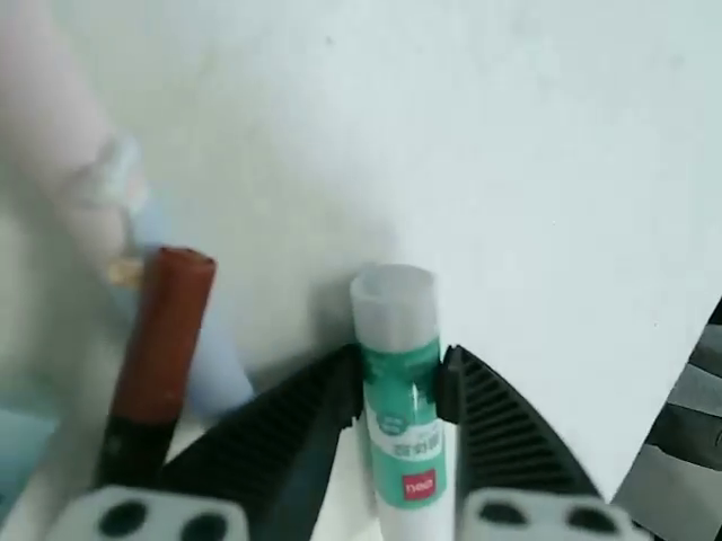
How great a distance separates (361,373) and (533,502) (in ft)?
0.22

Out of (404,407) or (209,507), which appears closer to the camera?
(209,507)

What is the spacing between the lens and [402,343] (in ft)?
0.41

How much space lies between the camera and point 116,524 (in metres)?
0.07

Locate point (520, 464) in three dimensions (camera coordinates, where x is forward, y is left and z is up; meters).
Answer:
(0.088, -0.025, -0.034)

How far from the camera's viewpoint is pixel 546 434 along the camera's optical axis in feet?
0.31

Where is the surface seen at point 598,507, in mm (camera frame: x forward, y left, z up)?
(77, -34, -36)

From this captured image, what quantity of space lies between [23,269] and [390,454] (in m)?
0.10

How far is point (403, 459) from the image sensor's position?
14.3 centimetres

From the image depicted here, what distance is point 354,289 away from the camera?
12.7 centimetres

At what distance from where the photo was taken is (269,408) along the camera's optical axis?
0.10m

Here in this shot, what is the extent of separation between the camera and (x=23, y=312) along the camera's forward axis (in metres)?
0.10

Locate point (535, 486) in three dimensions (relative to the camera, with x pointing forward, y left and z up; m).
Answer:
(0.084, -0.027, -0.036)

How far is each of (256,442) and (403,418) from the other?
0.05 metres

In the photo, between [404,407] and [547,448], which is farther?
[404,407]

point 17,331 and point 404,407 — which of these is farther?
point 404,407

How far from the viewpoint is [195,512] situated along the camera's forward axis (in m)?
0.08

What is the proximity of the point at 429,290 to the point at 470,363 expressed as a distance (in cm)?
2.0

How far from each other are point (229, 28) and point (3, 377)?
80 mm

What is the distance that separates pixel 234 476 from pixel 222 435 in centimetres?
1.1

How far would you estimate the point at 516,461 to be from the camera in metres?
0.09
